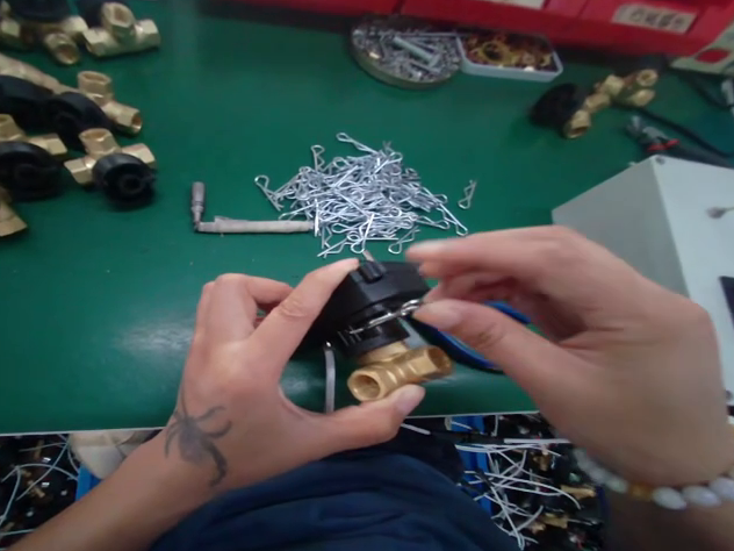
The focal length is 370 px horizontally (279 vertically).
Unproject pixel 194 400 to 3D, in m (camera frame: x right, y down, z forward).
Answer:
(-0.070, 0.067, 0.132)

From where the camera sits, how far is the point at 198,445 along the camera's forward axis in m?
0.13

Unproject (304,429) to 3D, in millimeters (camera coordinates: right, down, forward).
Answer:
(-24, 80, 133)

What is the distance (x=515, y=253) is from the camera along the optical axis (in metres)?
0.13

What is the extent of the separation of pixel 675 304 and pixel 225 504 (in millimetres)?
244

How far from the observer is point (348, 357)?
0.540 ft

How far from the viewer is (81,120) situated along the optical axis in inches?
8.24

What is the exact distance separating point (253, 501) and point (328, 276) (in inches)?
7.56

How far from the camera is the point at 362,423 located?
0.13m

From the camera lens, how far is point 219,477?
0.417 feet

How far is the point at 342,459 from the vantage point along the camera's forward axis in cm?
25.6

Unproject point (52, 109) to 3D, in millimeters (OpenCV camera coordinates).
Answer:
(-183, -130, 202)

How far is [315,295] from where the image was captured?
0.487ft

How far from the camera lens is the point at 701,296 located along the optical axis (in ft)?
0.79
